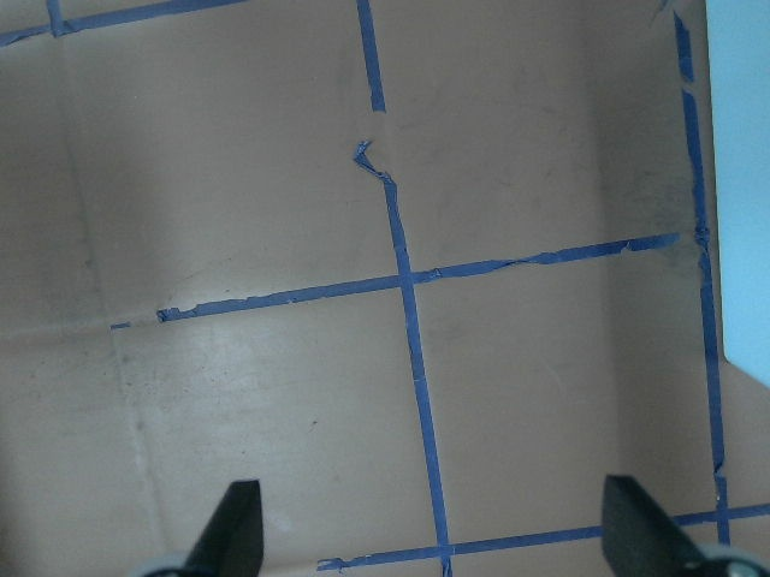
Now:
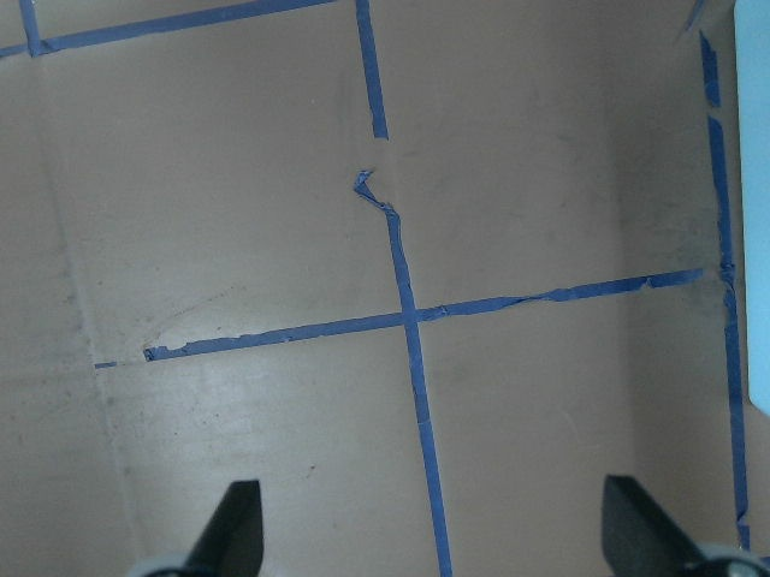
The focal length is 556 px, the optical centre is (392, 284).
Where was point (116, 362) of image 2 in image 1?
[130, 323]
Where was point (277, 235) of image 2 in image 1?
[282, 202]
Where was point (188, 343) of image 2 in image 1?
[198, 304]
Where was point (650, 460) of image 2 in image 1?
[632, 415]
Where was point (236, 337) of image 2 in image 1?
[244, 298]
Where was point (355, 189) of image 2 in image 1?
[355, 159]
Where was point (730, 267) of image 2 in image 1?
[705, 231]
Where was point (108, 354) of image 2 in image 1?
[124, 315]
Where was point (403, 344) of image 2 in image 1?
[400, 305]
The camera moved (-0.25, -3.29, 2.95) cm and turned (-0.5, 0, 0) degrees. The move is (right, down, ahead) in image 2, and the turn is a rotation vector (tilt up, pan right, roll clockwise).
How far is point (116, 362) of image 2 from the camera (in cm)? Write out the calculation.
In image 1: (130, 323)
Lens distortion: small
Without the rotation = (130, 323) rotated by (0.5, 0, 0) degrees = (130, 318)
Disparity in y = 318 - 362 = -44 px
Pixels from centre = 318 - 284 = 34 px
Depth = (focal length * move down - pixels from centre * move ahead) / disparity = (556 * (-3.29) - 34 * 2.95) / (-44) = (-1829.24 - 100.3) / (-44) = -1929.54 / (-44) = 43.9 cm
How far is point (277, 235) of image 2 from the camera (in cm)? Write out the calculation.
In image 1: (282, 202)
Lens distortion: small
Without the rotation = (282, 202) rotated by (0.5, 0, 0) degrees = (282, 197)
Disparity in y = 197 - 235 = -38 px
Pixels from centre = 197 - 284 = -87 px
Depth = (focal length * move down - pixels from centre * move ahead) / disparity = (556 * (-3.29) - (-87) * 2.95) / (-38) = (-1829.24 - (-256.65)) / (-38) = -1572.59 / (-38) = 41.4 cm
